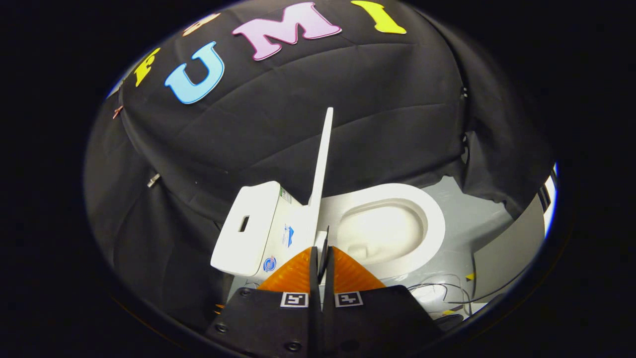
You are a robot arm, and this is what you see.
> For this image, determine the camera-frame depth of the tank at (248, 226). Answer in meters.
0.446 m
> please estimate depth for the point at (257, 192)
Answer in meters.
0.597 m
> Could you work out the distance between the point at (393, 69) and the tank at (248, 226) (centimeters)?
88.0 cm
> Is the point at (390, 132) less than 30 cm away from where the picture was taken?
no
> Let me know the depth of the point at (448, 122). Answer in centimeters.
62.5 cm
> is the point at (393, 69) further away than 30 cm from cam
yes
